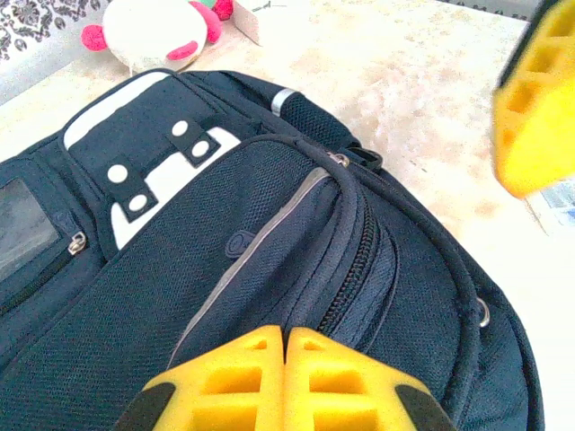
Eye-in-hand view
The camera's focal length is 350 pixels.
- Is the spot at pixel (x=324, y=54) or is the spot at pixel (x=304, y=301) the farther one from the camera? Format: JSON
- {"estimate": "spot at pixel (x=324, y=54)"}
- Please report the distance between the lens and the pocket zipper at (x=359, y=269). I need it in centimetres. Format: JSON
- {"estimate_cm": 11.4}
- How far does the spot at pixel (x=181, y=398) lie from the point of view of this shot in centimetres? Format: JSON
- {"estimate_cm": 6.0}
- The spot at pixel (x=247, y=344) or the spot at pixel (x=443, y=151): which one is farther away from the camera? Format: JSON
- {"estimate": "spot at pixel (x=443, y=151)"}
- From where this photo was taken, how far away is the spot at pixel (x=95, y=407) in centimetres? Format: JSON
- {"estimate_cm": 17.8}
- What's the 3D distance the pocket zipper at (x=359, y=269) to the spot at pixel (x=443, y=151) in centimetres? Format: JSON
- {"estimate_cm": 28.9}
- Measure how far the spot at pixel (x=143, y=195) and the spot at pixel (x=95, y=407) are from each other. I need it in centimetres. Format: JSON
- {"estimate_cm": 13.5}
- Less than 20 cm between the lens and the spot at pixel (x=143, y=195)? Format: JSON
- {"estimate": false}
